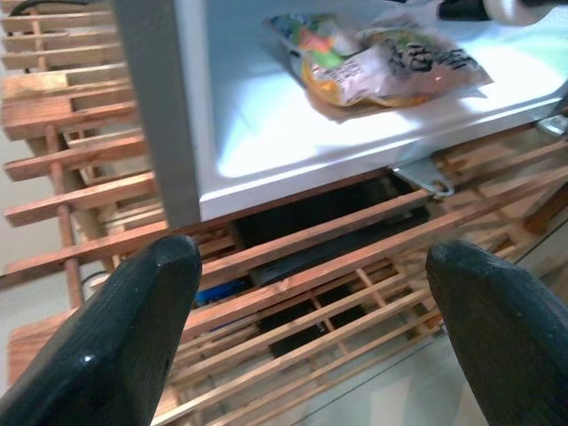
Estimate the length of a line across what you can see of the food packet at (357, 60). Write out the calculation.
Real size ~ 15.9 cm
Edges: (287, 60), (476, 60)
Size in pixels = 476 - 287 = 189 px
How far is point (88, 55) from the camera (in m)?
0.351
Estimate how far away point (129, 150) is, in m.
0.276
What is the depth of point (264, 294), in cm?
22.1
